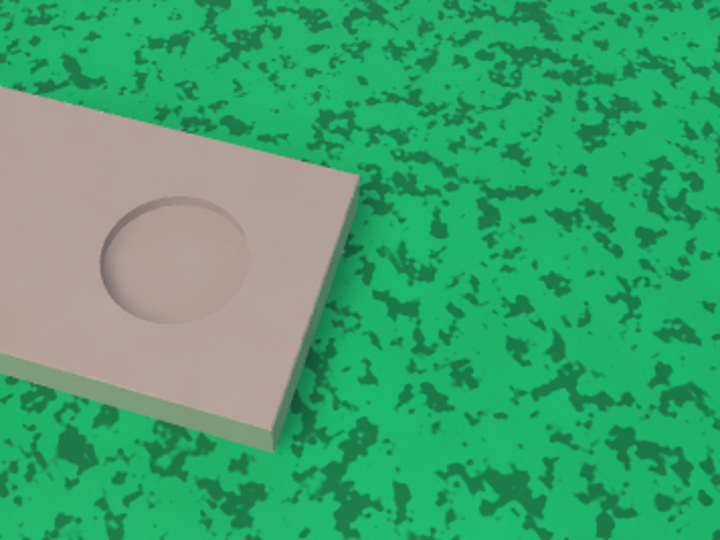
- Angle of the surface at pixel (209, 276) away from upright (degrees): 90
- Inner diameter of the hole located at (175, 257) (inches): 1.6
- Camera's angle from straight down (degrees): 31
